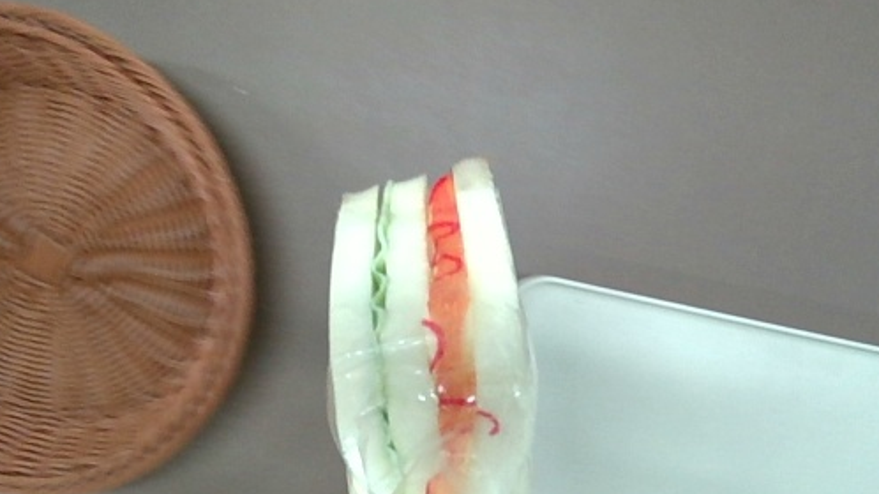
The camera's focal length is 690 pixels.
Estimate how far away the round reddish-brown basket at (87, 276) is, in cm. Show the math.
True size ≈ 27.5 cm
Edge pixels: (85, 25), (85, 493)
Size in pixels = 493 - 25 = 468 px
Distance = focal length · true size / size in pixels = 690 · 27.5 / 468 = 40.5 cm
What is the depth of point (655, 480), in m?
0.469
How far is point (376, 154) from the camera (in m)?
0.439
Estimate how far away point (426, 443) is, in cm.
15.3
